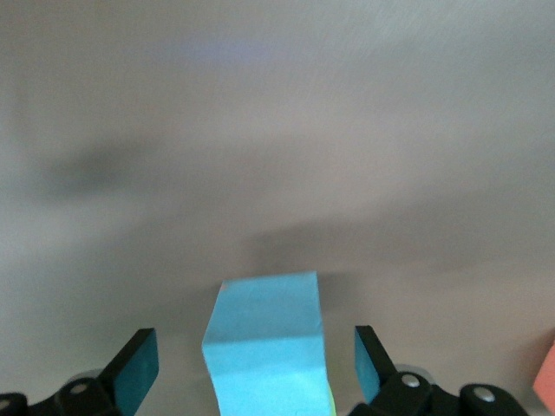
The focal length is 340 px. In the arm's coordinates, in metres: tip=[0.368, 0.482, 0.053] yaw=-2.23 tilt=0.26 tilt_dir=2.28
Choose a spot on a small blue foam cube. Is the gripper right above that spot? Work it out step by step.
Small blue foam cube: at (268, 342)
Where the gripper would land: (257, 331)
Gap right in the image ≈ 0.006 m
Gap up in the image ≈ 0.008 m, after correcting for the viewing angle (in raw pixels, the point is below the landing spot)
Image right, in the arm's axes = (cos(yaw), sin(yaw)) = (cos(-2.23), sin(-2.23)) = (-0.612, -0.790)
Image up, in the arm's axes = (-sin(yaw), cos(yaw)) = (0.790, -0.612)
Move = gap right × image right + gap up × image up = 0.006 × (-0.612, -0.790) + 0.008 × (0.790, -0.612) = (0.003, -0.010) m
Target = tip + move = (0.368, 0.482) + (0.003, -0.010) = (0.371, 0.472) m
Length of the move = √(0.003² + (-0.010)²) = 0.010 m
Lined up (within 0.02 m)? 0.010 < 0.02, so yes
